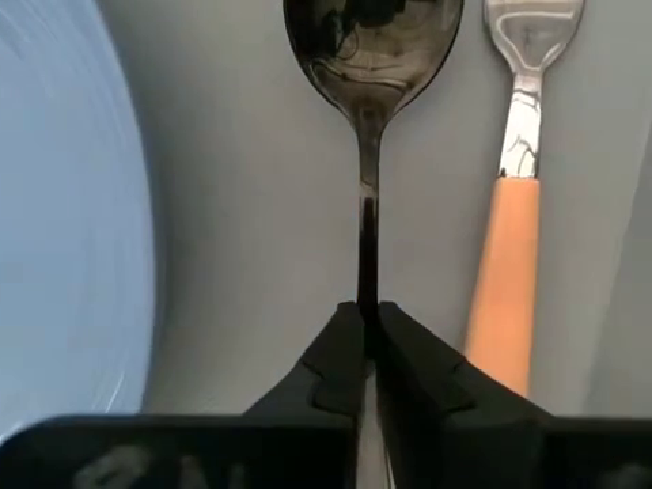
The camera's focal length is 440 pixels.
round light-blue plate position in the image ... (2, 231)
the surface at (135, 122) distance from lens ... 12.9 cm.
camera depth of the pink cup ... Not in view.
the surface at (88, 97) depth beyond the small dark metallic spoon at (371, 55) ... 3.2 cm.
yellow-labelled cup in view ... No.
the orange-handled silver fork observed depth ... 10.6 cm.
